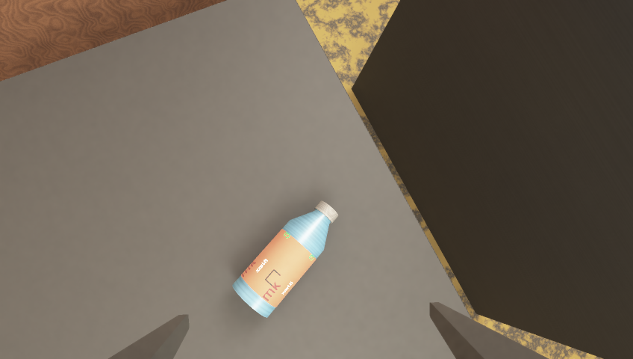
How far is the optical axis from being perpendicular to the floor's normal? approximately 77°
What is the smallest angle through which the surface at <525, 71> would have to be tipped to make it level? approximately 90°
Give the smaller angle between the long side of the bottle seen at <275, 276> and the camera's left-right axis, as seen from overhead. approximately 49°
